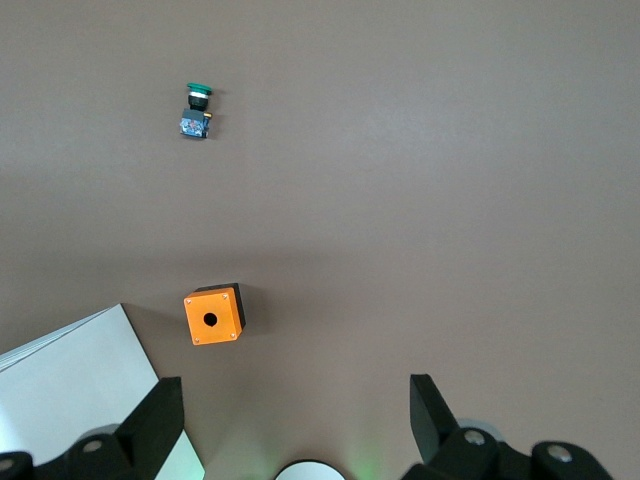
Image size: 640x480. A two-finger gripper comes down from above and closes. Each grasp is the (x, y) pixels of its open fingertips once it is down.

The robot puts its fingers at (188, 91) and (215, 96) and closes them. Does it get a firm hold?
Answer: Yes

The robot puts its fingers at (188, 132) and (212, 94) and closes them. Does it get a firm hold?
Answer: No

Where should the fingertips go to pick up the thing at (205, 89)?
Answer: [[177, 112], [222, 115]]

